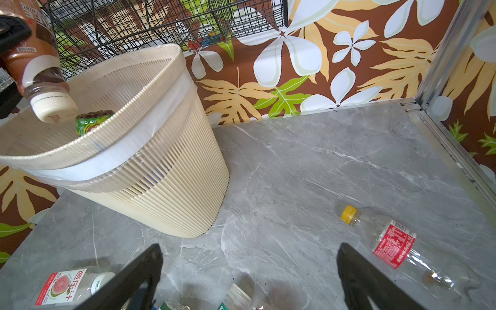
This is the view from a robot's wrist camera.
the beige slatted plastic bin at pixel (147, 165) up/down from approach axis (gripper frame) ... down 22 millimeters
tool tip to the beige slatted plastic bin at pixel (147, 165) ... 182 millimeters
